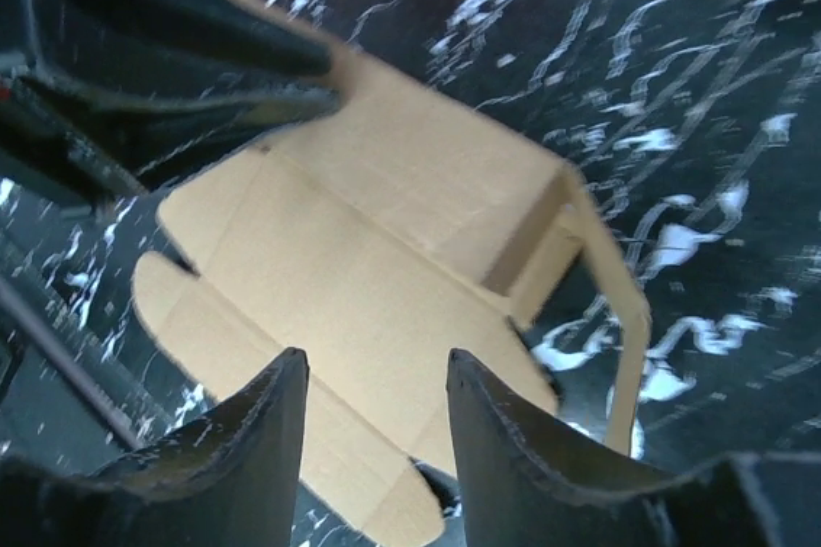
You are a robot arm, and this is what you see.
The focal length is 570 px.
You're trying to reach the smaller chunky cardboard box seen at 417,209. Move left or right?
right

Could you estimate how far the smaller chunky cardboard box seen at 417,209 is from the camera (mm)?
205

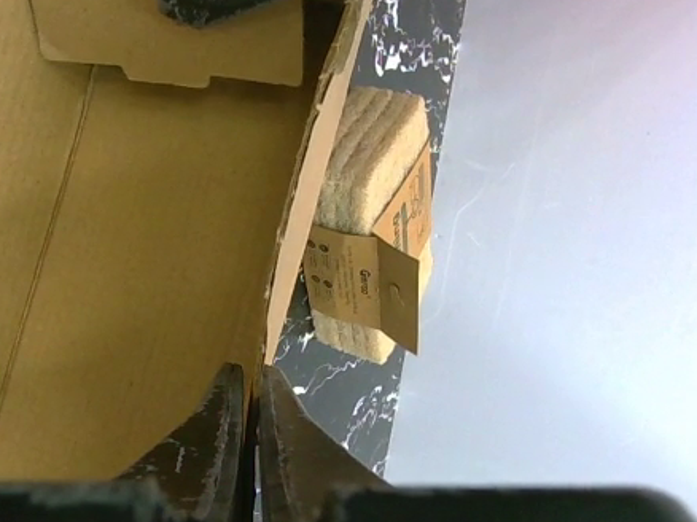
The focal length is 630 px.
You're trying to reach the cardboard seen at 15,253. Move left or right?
left

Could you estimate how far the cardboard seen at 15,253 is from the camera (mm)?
184

